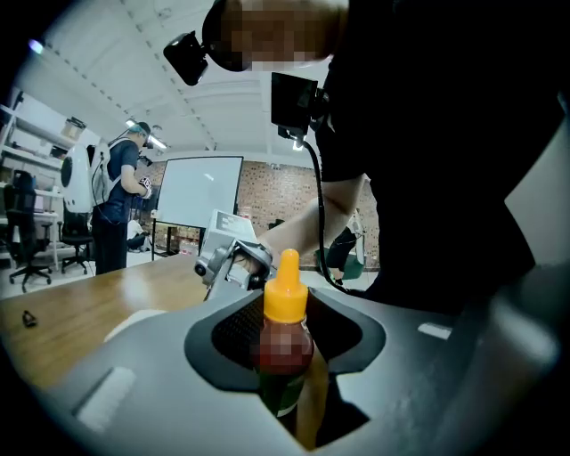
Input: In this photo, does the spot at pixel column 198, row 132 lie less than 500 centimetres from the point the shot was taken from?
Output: Yes
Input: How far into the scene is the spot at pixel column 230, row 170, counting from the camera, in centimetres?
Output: About 146.8 centimetres.
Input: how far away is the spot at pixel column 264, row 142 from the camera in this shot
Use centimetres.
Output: Approximately 305.3 centimetres.
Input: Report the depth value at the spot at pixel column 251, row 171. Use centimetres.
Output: The spot at pixel column 251, row 171 sits about 330.1 centimetres away.
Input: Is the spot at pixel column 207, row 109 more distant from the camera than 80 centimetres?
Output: Yes
